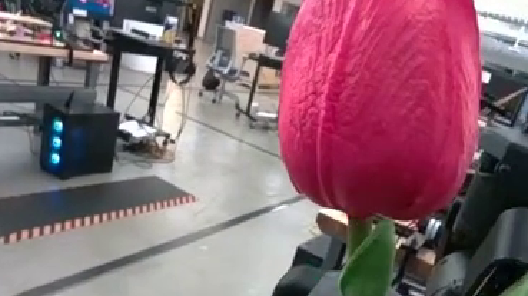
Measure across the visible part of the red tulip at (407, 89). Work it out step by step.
Actual size: about 3.7 cm
Edges: (279, 89), (480, 89)
Apparent size = 480 - 279 = 201 px
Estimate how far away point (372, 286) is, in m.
0.084
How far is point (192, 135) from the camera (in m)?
5.338
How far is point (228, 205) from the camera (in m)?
3.875
